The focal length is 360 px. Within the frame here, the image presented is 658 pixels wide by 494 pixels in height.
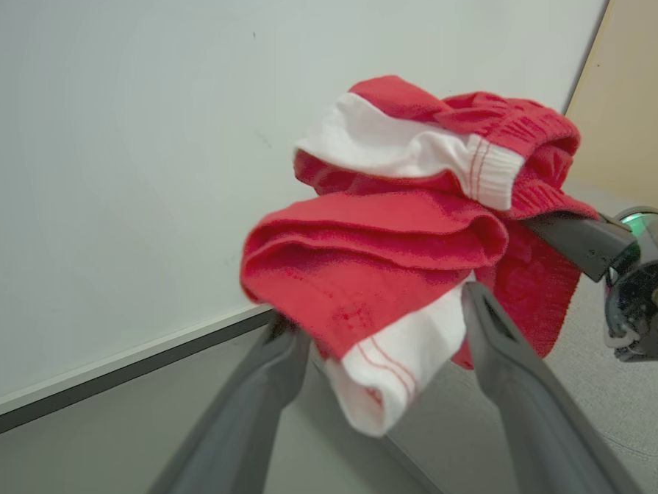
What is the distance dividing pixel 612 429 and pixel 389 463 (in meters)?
0.402

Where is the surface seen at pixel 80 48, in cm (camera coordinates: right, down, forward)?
(-29.9, -24.1, 47.5)

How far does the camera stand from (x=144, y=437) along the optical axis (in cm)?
63.9

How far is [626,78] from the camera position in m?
1.042

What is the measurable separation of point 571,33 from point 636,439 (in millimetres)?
1347

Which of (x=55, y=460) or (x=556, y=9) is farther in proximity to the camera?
(x=556, y=9)

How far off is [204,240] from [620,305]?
65.0 centimetres

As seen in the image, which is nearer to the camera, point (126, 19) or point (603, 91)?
point (126, 19)

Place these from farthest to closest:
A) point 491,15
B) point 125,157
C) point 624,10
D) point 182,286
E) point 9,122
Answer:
1. point 624,10
2. point 491,15
3. point 182,286
4. point 125,157
5. point 9,122

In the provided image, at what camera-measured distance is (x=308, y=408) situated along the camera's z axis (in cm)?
71.7

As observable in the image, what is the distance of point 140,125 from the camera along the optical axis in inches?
21.61

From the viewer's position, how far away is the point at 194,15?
53.0 centimetres

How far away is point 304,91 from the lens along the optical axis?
680 millimetres

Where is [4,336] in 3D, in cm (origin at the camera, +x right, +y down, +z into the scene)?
(-46.4, 12.8, 55.3)

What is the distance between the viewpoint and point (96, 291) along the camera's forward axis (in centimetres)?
61.0

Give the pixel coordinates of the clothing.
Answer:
(387, 374)

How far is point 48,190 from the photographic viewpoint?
51.7cm

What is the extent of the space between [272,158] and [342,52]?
0.782 ft
